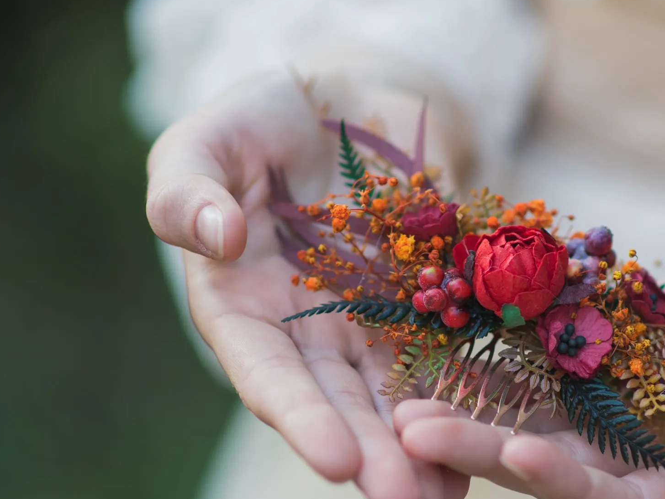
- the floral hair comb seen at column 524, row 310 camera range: 324 millimetres
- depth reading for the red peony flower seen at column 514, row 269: 319 millimetres
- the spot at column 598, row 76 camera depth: 456 millimetres
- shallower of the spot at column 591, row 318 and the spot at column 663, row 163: the spot at column 591, row 318
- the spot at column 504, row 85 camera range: 455 millimetres
